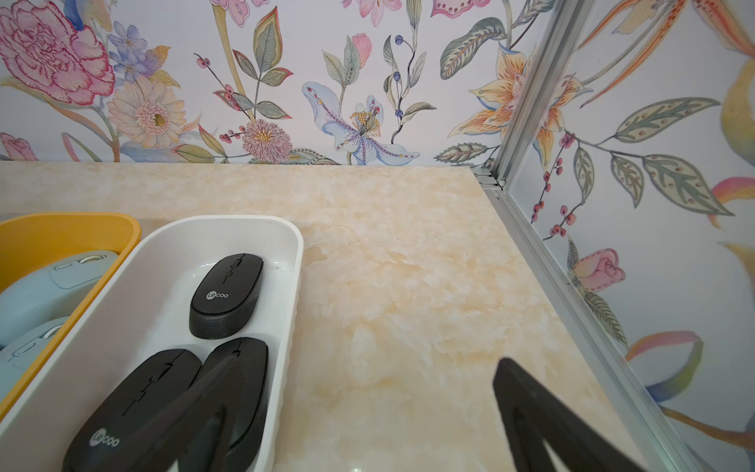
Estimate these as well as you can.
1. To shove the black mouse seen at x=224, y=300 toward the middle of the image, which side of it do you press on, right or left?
Left.
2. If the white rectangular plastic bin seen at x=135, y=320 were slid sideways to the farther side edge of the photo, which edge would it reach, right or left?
Right.
